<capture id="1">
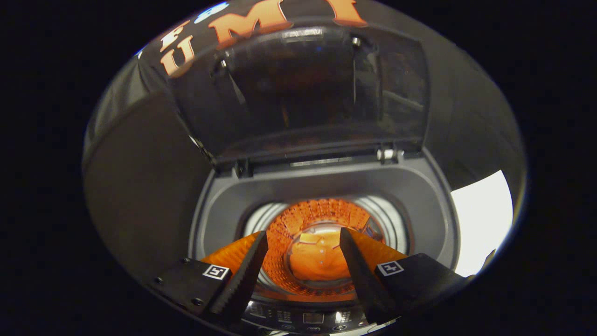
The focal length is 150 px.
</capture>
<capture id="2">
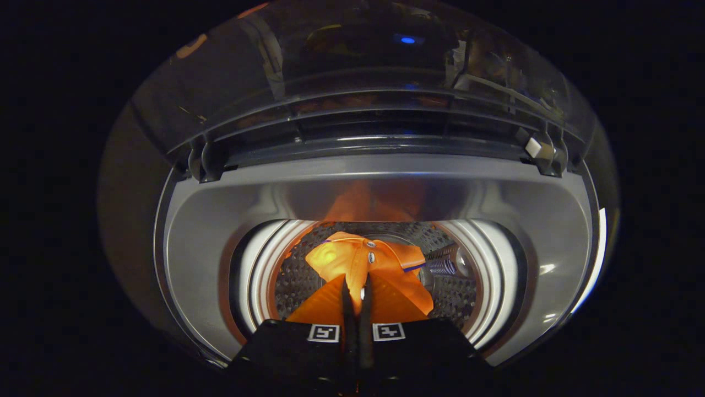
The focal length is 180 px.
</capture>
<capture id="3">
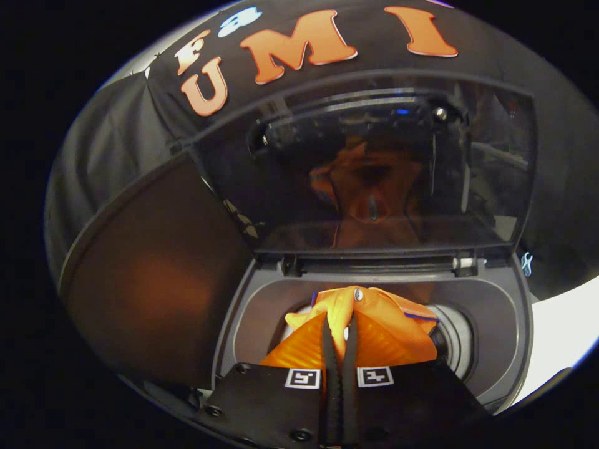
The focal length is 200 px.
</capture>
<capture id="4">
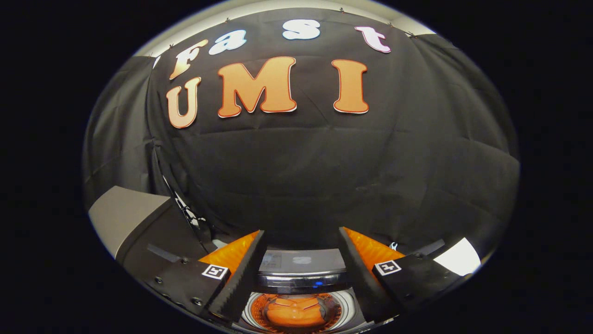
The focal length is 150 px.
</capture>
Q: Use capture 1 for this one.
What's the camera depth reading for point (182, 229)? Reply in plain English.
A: It's roughly 19.2 cm from the lens.
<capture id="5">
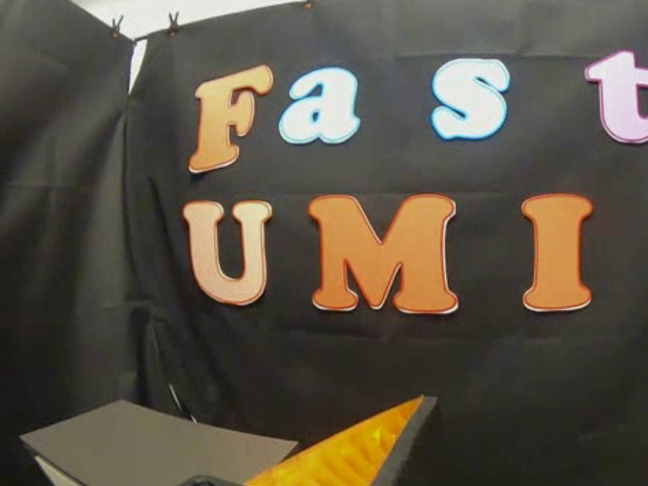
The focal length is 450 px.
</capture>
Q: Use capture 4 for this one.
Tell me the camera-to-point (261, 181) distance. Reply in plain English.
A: It's 74.4 cm away.
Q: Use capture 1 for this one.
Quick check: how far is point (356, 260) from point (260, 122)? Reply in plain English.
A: Roughly 24.2 cm in a straight line.
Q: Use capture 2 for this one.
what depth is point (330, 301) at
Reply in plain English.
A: Roughly 9.9 cm from the viewpoint.
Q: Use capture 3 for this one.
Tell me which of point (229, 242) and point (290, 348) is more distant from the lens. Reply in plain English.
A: The more distant is point (229, 242).
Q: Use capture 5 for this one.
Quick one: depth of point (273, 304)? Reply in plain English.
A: 121.7 cm, roughly.
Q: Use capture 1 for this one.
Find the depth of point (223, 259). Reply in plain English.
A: Approximately 8.5 cm.
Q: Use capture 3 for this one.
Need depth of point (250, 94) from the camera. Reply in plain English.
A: The depth is 61.8 cm.
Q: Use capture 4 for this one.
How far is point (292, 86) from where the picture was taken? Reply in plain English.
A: That's 53.4 cm.
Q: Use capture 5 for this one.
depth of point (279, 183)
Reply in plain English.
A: 121.9 cm or so.
